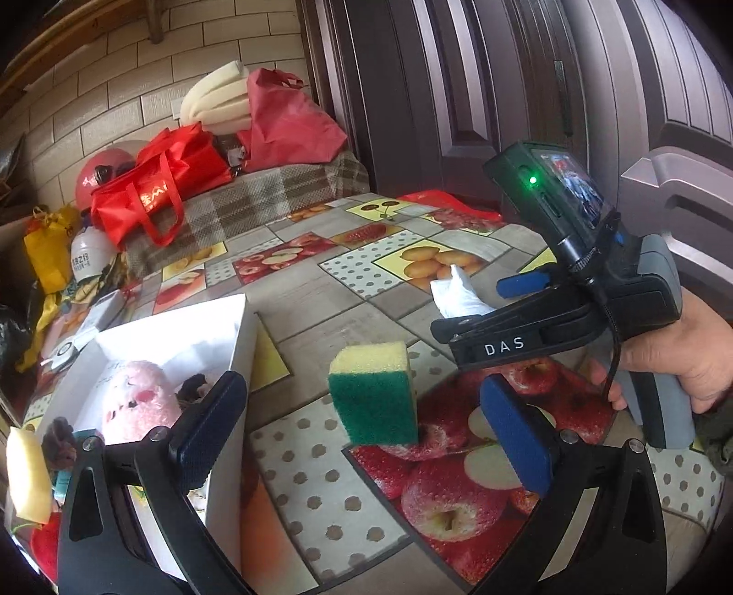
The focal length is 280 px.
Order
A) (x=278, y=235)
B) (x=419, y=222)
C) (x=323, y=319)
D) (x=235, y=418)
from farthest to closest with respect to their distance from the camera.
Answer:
(x=278, y=235) > (x=419, y=222) > (x=323, y=319) > (x=235, y=418)

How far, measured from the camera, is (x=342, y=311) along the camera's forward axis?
0.954ft

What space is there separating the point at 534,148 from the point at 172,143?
79.6 cm

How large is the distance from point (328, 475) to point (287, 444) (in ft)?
0.122

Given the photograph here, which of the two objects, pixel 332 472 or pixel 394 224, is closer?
pixel 332 472

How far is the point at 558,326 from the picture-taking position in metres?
0.106

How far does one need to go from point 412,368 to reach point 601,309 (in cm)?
14.3

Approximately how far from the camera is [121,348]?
0.827 ft

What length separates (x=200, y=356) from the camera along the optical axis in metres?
0.181

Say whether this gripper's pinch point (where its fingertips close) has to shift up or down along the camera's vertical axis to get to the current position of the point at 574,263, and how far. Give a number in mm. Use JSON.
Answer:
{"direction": "up", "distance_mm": 51}

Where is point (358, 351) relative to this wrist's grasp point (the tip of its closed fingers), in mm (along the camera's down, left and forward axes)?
(-7, 2, 17)

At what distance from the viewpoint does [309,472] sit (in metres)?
0.145

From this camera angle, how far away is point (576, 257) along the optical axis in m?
0.097

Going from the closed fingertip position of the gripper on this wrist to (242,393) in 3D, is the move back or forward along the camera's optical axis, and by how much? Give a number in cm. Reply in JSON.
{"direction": "back", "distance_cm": 2.7}

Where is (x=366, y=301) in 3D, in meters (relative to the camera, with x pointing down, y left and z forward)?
(0.002, -0.004, 0.300)

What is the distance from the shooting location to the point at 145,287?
1.519 feet

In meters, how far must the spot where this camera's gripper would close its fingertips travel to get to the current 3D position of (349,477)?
0.069

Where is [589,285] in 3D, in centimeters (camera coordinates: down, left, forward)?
(-0.6, -10.0, 9.4)

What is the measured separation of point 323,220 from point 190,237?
0.377 metres

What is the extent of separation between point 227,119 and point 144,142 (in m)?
0.304

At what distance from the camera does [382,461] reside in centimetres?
14.6

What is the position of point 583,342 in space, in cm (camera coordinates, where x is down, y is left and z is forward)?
(1.9, -9.9, 9.7)

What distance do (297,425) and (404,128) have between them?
35.57 inches

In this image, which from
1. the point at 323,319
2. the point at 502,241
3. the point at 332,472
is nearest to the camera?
the point at 332,472

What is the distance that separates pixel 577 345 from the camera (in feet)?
0.328

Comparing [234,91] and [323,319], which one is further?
[234,91]

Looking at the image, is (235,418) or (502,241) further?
(502,241)
